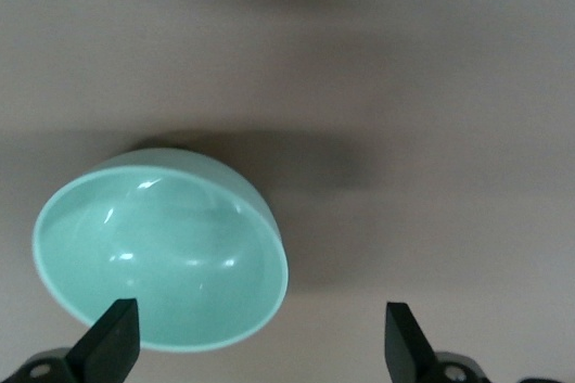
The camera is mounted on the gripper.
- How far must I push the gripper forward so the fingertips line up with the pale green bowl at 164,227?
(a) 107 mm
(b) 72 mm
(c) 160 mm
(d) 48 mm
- a
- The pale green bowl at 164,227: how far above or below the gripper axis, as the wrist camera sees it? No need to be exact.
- up: 3 mm
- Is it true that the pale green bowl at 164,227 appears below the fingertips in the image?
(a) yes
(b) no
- b
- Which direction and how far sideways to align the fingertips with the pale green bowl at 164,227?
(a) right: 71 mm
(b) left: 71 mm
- b
